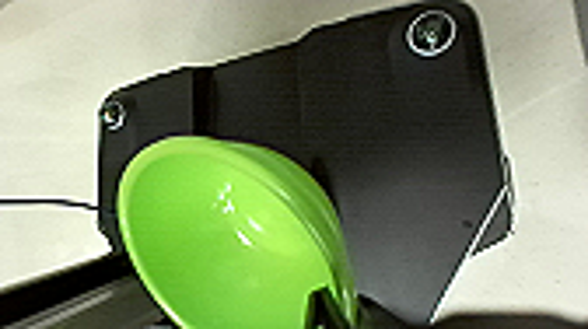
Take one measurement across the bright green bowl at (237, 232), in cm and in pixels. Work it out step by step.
True size ≈ 11.2 cm
Edge pixels: (120, 232), (341, 232)
Apparent size = 341 - 120 = 221 px
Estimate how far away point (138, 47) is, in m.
0.927
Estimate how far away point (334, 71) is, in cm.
42.6
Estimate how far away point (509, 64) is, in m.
0.600
